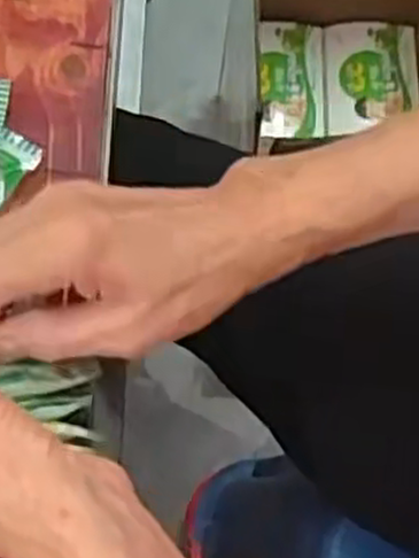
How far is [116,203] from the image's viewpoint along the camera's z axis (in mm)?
332

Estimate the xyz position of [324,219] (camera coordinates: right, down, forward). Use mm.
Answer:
(45, -23, 347)

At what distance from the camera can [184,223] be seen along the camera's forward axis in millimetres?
338

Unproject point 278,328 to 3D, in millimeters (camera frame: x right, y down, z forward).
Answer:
(35, 26, 454)

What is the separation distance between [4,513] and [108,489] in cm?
4.0

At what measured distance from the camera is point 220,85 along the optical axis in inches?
46.85

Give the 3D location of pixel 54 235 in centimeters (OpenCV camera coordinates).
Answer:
(-5.8, -1.6, 31.8)

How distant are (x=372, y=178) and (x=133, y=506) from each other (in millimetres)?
158

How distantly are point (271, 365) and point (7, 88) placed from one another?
0.204 metres

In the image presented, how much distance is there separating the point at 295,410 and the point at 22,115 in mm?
216

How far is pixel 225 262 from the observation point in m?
0.335

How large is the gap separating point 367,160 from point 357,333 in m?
0.124

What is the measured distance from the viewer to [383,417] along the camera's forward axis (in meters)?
0.452

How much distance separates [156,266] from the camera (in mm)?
328

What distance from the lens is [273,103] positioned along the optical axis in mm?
977

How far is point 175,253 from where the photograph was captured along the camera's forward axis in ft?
1.080

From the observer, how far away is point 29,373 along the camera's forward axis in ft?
1.141
